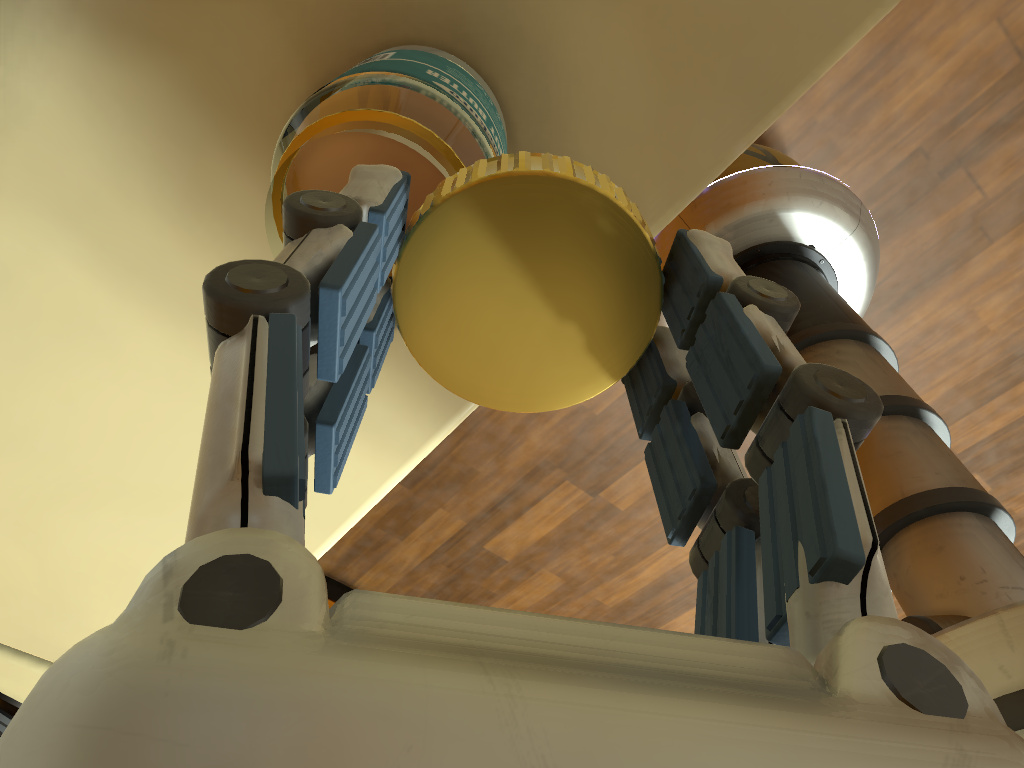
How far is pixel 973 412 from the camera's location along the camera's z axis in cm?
150.4

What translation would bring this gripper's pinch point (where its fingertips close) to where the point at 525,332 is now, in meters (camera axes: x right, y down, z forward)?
(0.000, 0.002, 0.010)

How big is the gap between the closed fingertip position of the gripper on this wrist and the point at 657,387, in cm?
3.5

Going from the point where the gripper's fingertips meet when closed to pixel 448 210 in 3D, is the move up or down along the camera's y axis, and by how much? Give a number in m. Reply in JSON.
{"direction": "up", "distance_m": 0.024}

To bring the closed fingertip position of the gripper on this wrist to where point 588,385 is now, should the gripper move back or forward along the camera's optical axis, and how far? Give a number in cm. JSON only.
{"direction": "forward", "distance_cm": 1.9}

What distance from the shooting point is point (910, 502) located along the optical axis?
508 mm

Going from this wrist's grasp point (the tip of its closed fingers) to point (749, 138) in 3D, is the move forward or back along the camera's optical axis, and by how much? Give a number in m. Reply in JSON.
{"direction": "forward", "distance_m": 0.139}

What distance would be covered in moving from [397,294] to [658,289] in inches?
2.53

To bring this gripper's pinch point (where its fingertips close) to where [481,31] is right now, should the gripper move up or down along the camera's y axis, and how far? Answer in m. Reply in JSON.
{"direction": "up", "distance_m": 0.135}

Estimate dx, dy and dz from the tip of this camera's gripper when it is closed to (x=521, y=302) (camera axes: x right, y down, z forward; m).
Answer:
(-0.001, -0.005, 0.005)

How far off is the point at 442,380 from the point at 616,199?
0.214 feet

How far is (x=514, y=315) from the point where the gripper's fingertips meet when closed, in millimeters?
8

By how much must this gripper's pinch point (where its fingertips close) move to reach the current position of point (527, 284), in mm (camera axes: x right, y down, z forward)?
(0, -9, 2)

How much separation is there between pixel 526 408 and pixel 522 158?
0.218 feet

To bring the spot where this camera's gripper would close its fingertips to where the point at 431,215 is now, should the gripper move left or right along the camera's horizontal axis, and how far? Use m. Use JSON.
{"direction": "left", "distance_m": 0.022}

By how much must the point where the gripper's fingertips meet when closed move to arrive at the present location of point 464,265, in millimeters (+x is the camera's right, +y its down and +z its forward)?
(-15, -13, -1)

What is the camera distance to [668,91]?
0.275 m

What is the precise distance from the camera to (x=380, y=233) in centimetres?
12.6

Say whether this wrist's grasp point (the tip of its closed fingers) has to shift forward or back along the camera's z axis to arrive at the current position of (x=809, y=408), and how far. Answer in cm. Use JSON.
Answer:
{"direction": "back", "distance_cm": 5.3}

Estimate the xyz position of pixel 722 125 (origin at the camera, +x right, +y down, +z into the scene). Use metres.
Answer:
(0.097, -0.119, 0.283)
